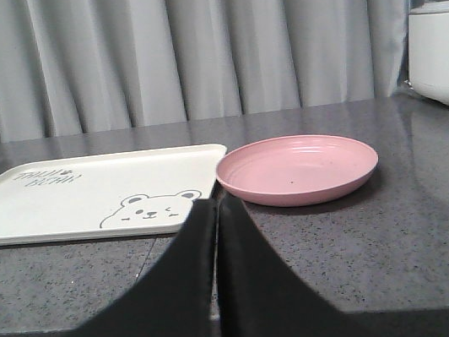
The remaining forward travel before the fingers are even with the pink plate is thirty-seven centimetres.
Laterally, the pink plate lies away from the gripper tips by eleven centimetres right.
